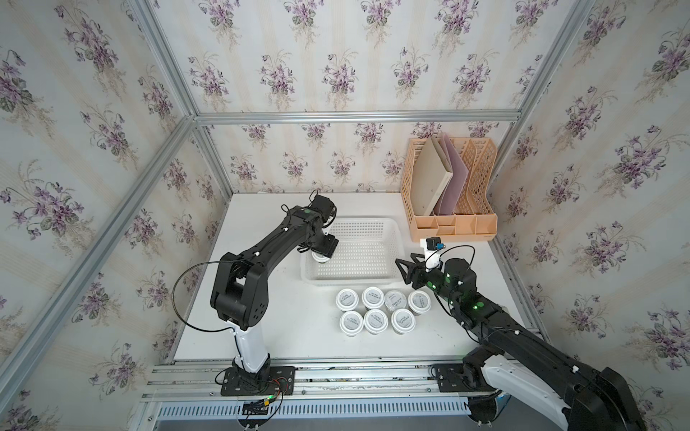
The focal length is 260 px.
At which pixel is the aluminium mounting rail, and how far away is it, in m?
(491, 383), 0.622 m
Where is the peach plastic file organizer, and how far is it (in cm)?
(445, 182), 90.1 cm
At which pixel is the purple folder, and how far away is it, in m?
(446, 202), 1.054 m
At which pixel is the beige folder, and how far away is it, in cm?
(431, 166), 99.4 cm
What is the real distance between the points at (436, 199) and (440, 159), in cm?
14.3
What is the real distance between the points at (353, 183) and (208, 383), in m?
0.907
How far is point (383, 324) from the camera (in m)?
0.778
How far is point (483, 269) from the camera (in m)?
0.985
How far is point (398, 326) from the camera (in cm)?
77.8
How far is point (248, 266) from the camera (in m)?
0.506
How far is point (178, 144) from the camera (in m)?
0.837
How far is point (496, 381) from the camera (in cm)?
60.7
